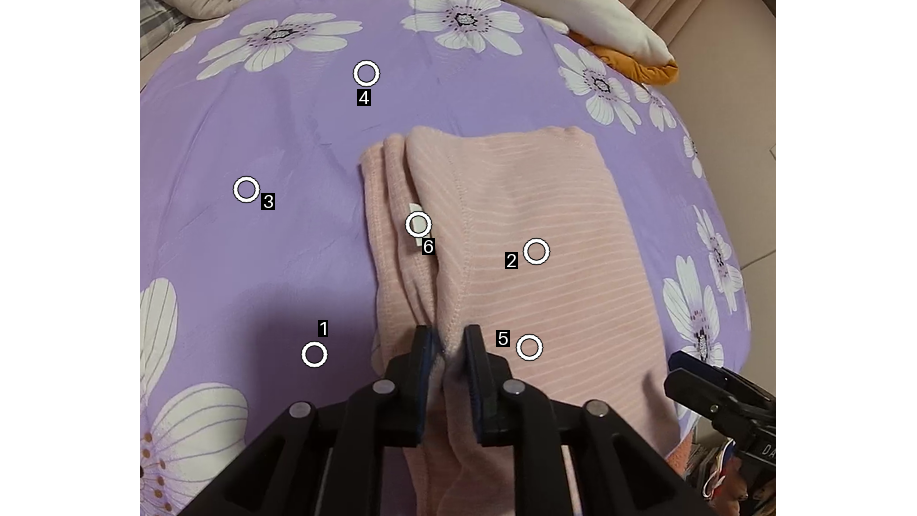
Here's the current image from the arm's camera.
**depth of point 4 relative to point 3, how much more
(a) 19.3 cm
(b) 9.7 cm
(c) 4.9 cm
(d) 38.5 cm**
b

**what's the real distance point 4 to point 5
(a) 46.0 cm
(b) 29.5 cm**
b

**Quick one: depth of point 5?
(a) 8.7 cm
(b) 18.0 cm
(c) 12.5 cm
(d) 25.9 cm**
c

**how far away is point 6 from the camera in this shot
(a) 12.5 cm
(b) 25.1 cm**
a

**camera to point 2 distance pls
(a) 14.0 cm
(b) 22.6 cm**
a

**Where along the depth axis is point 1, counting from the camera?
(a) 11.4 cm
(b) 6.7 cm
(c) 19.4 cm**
a

